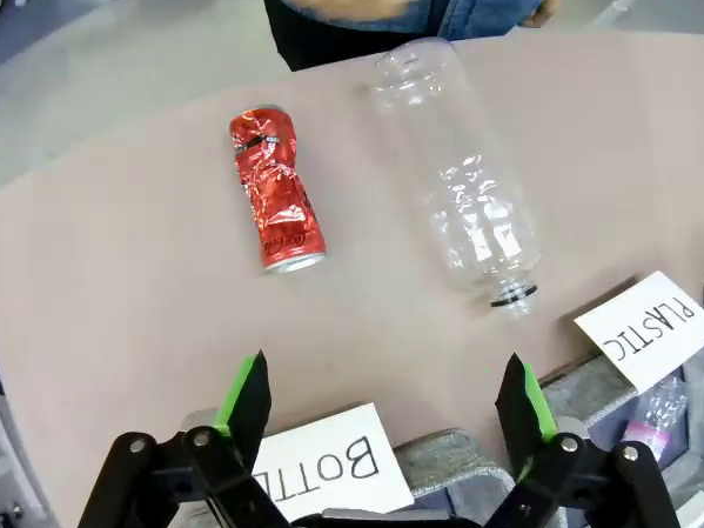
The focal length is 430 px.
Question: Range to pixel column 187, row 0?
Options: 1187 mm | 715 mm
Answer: 1187 mm

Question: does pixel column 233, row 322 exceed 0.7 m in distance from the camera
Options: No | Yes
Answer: No

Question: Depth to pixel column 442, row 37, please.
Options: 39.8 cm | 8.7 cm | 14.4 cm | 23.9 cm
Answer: 39.8 cm

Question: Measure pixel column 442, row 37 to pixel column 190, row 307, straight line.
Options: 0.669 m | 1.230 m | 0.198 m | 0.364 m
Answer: 0.364 m

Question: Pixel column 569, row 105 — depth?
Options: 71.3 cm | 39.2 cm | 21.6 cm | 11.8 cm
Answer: 39.2 cm

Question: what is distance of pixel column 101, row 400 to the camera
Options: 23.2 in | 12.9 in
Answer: 12.9 in

